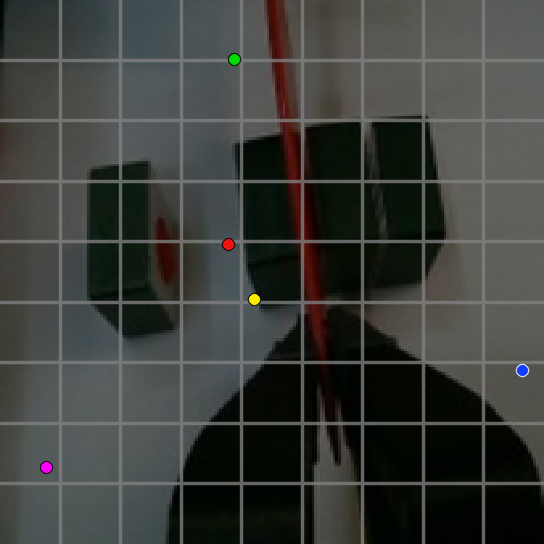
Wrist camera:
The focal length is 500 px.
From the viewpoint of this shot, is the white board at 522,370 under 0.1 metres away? No.
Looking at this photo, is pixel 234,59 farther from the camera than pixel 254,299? Yes.
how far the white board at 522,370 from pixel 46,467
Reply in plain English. ~0.166 metres
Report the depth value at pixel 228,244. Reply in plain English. Maybe 0.194 metres.
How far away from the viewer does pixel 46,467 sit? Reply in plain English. It's 0.177 metres away.
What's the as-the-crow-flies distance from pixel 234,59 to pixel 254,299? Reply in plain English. Looks like 0.085 metres.
